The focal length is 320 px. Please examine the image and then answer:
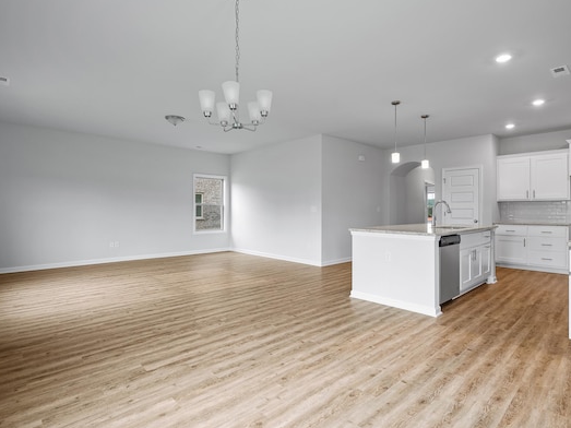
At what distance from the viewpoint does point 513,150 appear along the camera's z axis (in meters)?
6.56

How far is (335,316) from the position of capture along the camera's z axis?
11.7ft

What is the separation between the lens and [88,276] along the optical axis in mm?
5874

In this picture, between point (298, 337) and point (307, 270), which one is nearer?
point (298, 337)

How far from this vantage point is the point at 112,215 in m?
7.38

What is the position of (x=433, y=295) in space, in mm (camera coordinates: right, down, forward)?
(1647, 898, 3492)

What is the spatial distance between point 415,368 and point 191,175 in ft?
24.5

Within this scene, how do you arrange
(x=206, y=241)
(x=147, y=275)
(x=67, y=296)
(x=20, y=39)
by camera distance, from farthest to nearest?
1. (x=206, y=241)
2. (x=147, y=275)
3. (x=67, y=296)
4. (x=20, y=39)

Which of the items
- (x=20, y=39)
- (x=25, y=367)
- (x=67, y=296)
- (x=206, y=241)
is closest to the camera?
(x=25, y=367)

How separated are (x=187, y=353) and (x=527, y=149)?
23.9 ft

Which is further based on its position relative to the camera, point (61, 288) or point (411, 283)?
point (61, 288)

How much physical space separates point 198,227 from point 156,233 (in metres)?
1.15

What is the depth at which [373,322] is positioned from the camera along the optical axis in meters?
3.34

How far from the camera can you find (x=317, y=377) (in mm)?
2286

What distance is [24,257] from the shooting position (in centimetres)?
643

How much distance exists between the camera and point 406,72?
364cm

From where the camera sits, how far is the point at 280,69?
143 inches

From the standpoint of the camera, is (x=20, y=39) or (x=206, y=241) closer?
(x=20, y=39)

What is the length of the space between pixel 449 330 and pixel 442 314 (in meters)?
0.45

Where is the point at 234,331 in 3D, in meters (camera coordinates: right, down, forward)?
(-0.49, 1.14, 3.19)

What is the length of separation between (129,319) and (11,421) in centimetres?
171

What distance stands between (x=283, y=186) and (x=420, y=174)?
5069mm

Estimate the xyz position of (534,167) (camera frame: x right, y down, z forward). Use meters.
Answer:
(4.85, -0.90, 5.99)
